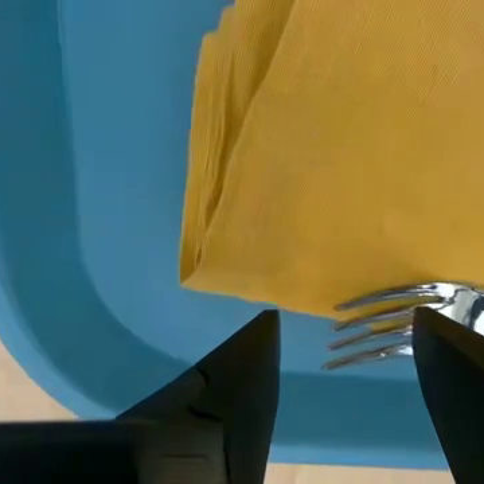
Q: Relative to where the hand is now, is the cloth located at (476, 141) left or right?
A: right
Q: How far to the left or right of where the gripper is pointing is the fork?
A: 1.6 inches to the right
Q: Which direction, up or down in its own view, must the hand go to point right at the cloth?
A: up
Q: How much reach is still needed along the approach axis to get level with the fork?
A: 0.8 inches
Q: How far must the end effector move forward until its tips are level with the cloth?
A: 0.6 inches
